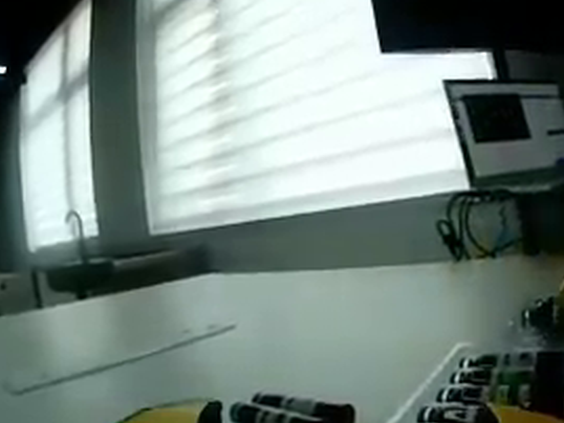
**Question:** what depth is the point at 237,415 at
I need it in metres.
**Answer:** 0.2

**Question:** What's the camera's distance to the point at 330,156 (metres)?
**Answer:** 1.5

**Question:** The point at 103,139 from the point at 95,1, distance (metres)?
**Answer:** 1.1

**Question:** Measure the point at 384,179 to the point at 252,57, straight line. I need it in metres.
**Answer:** 0.8

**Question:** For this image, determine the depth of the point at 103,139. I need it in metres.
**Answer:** 2.5

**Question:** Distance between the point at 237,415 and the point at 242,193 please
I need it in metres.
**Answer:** 1.6

